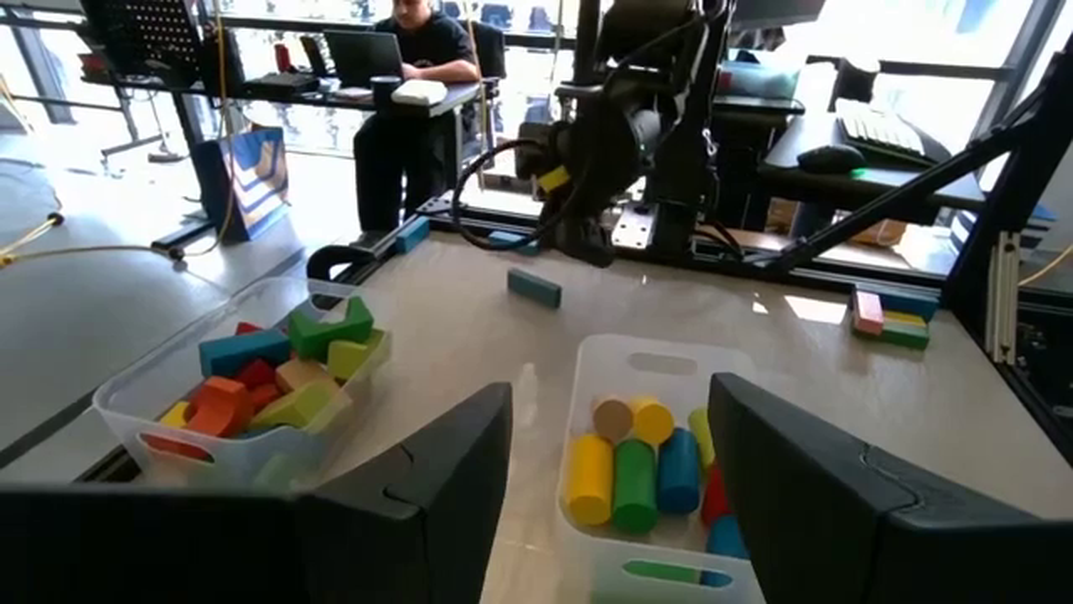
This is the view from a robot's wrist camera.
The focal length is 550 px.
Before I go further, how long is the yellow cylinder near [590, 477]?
2.5 inches.

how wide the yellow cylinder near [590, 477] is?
1.3 inches.

